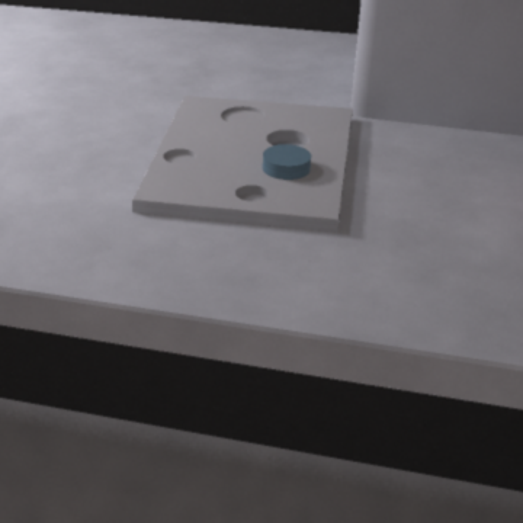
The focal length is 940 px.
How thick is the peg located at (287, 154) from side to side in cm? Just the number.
3
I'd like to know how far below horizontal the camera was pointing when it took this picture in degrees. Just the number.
33
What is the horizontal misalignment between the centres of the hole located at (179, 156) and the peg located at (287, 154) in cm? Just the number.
8
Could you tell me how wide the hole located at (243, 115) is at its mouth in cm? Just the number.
4
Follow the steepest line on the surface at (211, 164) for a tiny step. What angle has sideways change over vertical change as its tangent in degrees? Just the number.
90
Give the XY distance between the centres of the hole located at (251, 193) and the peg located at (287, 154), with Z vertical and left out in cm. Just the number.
5
